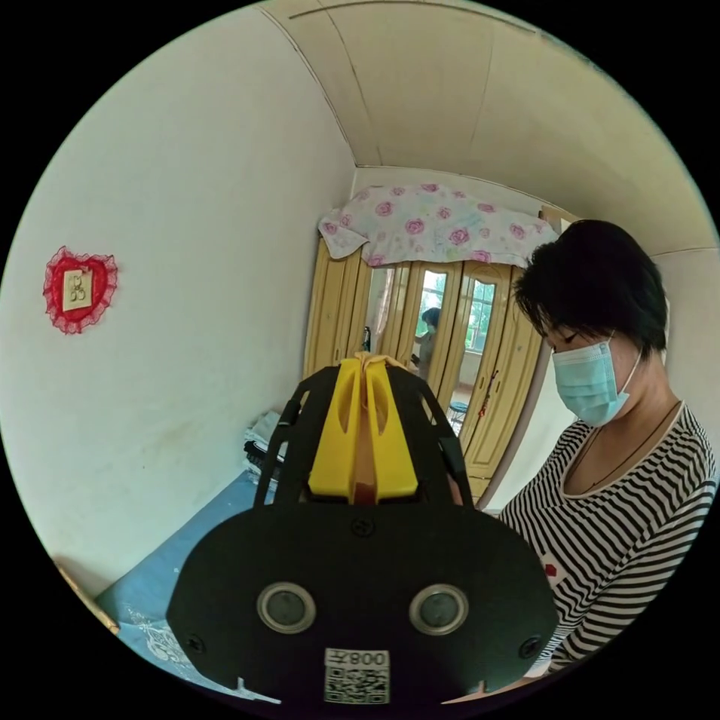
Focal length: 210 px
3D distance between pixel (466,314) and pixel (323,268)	1.57 m.
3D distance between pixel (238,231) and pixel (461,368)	2.33 m.
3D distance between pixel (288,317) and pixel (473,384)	2.08 m.
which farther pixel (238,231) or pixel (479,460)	Pixel (479,460).
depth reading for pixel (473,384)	2.13 m.
